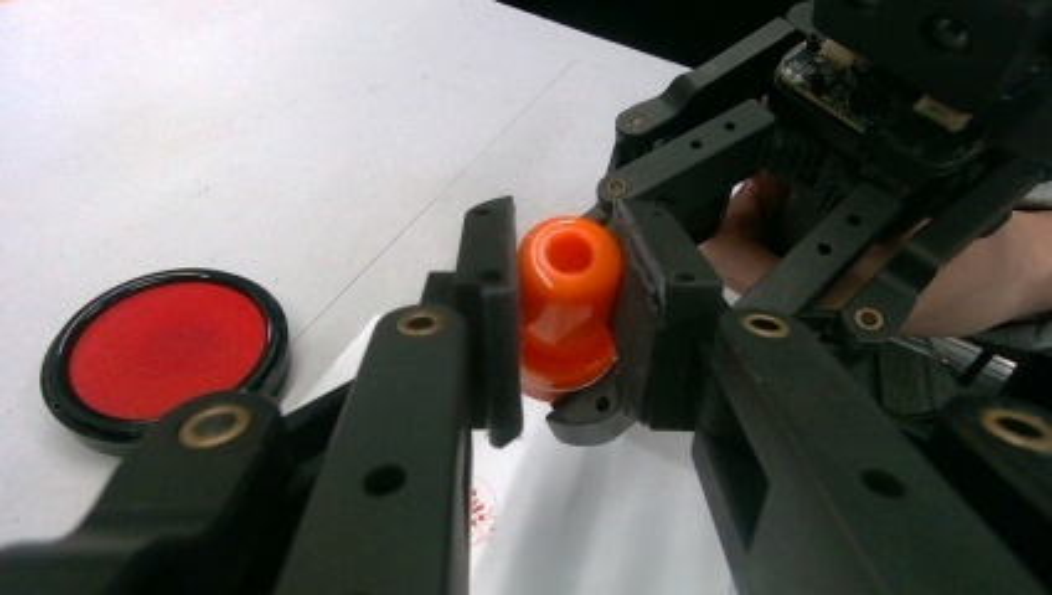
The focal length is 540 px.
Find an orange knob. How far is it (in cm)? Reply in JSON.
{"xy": [566, 251], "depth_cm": 10.2}
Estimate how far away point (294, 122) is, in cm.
29.0
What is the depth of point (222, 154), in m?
0.261
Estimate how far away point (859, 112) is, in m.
0.123
